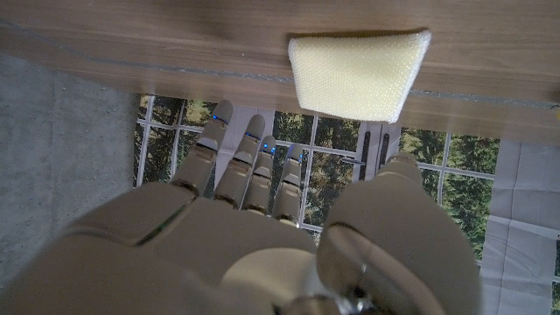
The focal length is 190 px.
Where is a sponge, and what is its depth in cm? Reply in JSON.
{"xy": [331, 71], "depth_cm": 16.6}
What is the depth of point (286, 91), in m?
0.33
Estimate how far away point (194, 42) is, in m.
0.20
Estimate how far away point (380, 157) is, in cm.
50.0
